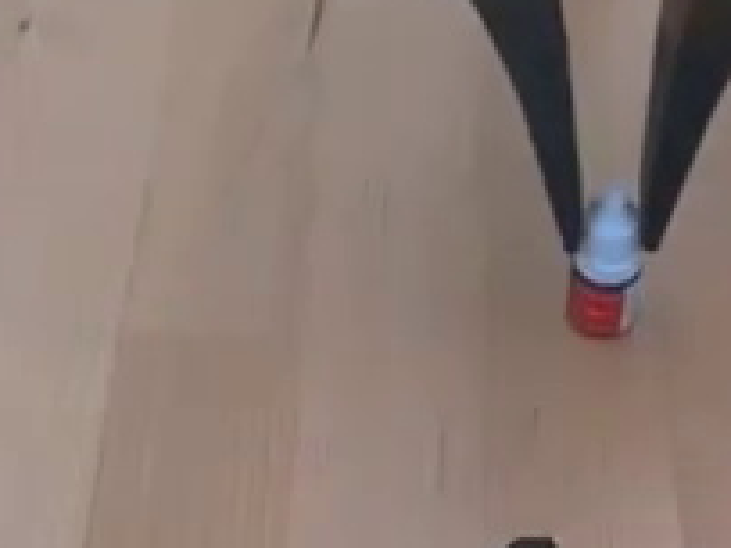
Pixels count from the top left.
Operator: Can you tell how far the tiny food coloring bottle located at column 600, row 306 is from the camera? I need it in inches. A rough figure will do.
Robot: 12 inches
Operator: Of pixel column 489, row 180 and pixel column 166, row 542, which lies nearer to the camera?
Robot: Pixel column 166, row 542
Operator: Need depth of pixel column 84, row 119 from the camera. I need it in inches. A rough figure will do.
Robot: 14 inches
